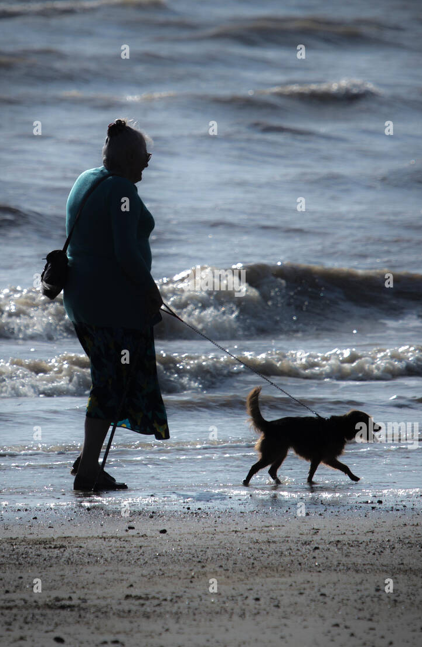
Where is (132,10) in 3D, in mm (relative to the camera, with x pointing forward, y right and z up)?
(51655, -2177, 8625)

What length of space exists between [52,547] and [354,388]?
9.23 meters

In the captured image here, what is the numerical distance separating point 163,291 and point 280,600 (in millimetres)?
16387

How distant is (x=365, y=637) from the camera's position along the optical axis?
5.59m

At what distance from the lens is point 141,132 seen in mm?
9665

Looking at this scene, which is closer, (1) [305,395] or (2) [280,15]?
(1) [305,395]

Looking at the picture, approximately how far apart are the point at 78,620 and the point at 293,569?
132 centimetres

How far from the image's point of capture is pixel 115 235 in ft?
30.2

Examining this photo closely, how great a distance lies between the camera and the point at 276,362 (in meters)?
17.8

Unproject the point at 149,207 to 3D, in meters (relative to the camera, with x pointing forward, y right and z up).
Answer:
(29.13, -0.96, 1.81)

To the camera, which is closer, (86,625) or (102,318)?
(86,625)

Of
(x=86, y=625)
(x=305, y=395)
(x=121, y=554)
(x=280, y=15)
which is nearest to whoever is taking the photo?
(x=86, y=625)

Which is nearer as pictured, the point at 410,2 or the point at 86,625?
the point at 86,625

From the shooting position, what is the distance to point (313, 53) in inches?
1940

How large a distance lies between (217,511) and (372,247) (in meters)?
18.6

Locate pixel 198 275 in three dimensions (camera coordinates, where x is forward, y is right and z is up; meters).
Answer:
(23.43, -0.16, 0.59)

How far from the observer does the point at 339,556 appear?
24.0 ft

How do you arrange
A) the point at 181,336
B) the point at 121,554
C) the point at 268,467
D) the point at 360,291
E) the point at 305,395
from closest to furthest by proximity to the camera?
1. the point at 121,554
2. the point at 268,467
3. the point at 305,395
4. the point at 181,336
5. the point at 360,291

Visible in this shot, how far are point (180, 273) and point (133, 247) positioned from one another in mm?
14563

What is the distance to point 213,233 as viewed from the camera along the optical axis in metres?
27.5

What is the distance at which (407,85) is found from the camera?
1781 inches

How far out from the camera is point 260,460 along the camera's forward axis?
10733mm

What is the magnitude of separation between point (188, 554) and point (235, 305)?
49.6ft
